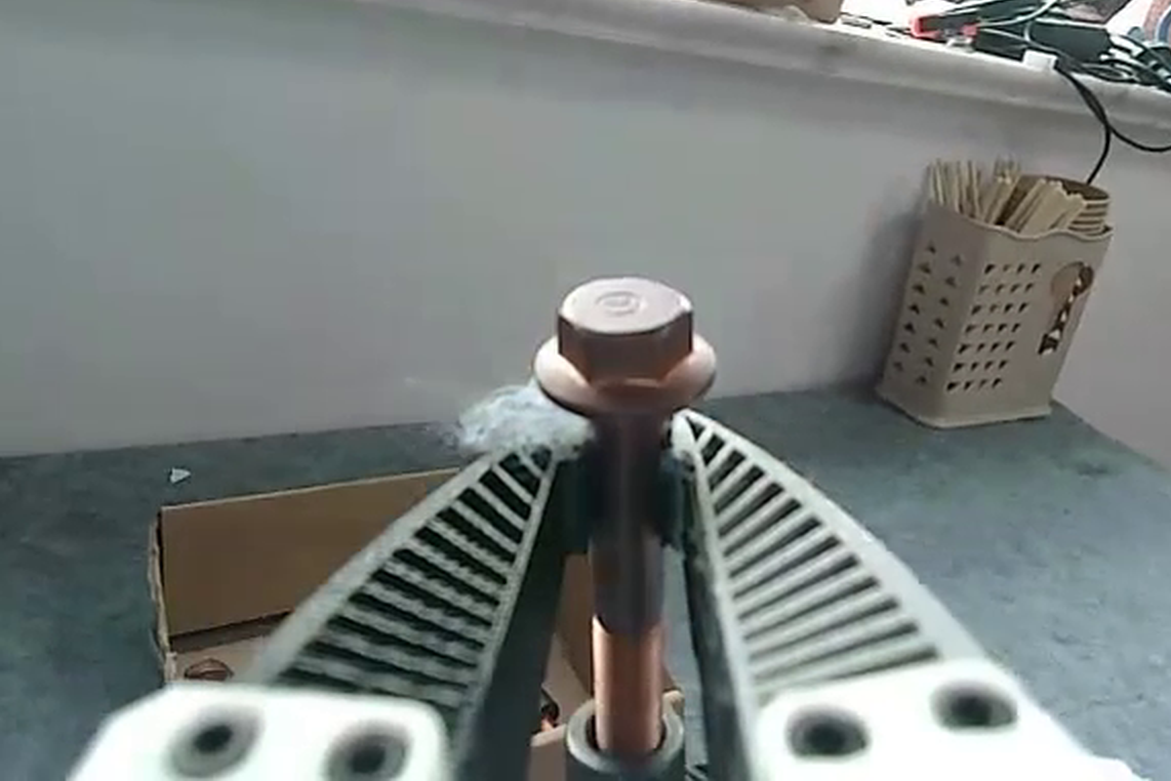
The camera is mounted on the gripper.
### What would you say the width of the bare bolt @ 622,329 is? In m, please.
about 0.016 metres

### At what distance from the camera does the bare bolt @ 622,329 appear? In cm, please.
about 11.0 centimetres

